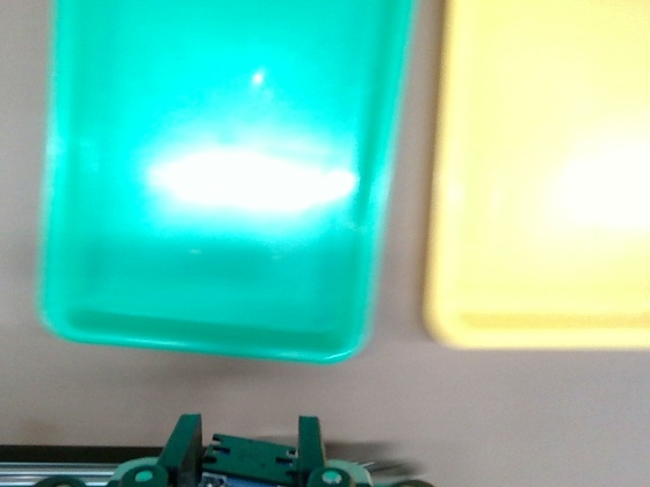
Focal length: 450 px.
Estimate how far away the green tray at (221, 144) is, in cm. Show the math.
True size ≈ 25.3 cm
Edge pixels: (47, 162), (388, 182)
Size in the image = √((388 - 47)² + (182 - 162)²) = 342 px
Depth = focal length × true size / size in the image = 450 × 25.3 / 342 = 33.3 cm
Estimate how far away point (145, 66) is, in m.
0.342
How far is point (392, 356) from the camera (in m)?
0.395
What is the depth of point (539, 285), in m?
0.396
